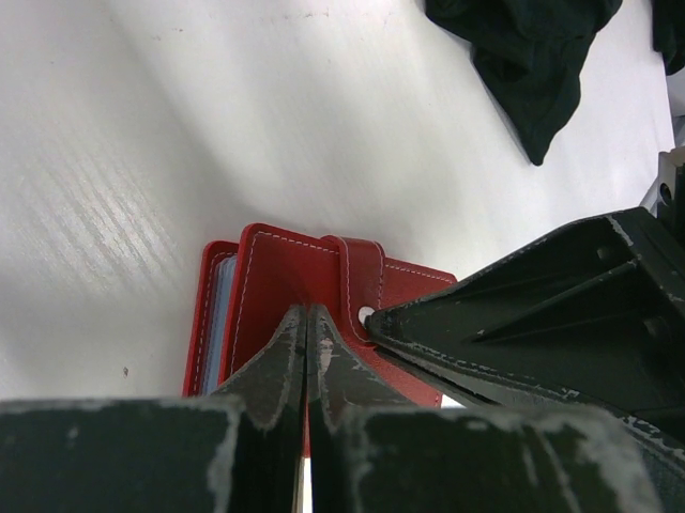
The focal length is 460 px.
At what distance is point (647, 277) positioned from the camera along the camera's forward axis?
0.371ft

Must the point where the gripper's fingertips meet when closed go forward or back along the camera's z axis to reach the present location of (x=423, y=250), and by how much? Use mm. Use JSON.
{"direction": "forward", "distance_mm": 71}

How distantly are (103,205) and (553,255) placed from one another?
131 mm

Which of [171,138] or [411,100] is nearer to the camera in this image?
[171,138]

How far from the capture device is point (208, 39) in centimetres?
14.4

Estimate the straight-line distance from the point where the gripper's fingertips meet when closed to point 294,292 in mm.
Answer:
9

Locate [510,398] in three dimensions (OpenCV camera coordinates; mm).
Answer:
(41, 35, 116)

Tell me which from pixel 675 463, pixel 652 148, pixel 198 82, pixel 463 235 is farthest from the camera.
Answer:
pixel 652 148

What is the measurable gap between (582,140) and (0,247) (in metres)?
0.332

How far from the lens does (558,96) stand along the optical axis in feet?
0.892

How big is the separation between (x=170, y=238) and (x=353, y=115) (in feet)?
0.295

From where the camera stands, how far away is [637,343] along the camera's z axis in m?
0.116

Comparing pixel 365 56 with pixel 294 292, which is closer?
pixel 294 292

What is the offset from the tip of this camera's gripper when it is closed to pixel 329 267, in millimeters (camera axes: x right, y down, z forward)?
(7, -15, 6)

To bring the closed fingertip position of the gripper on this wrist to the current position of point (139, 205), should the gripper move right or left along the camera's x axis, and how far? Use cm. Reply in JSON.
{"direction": "left", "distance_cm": 4.9}

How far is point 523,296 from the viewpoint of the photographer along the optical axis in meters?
0.141

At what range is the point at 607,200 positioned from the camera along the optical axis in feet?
1.147

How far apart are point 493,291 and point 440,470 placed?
4.80 inches

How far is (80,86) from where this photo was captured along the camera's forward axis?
0.121 m

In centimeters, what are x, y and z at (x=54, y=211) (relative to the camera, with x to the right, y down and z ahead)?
(-7.8, -1.2, 11.9)

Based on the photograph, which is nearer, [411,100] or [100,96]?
[100,96]

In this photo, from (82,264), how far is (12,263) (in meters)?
0.017

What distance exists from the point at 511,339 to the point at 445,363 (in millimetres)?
19

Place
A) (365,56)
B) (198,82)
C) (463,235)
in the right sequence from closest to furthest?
(198,82)
(365,56)
(463,235)

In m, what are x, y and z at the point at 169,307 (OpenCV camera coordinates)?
(-0.054, 0.016, 0.142)

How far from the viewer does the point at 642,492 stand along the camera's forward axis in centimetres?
3.1

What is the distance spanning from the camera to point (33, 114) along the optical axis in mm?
114
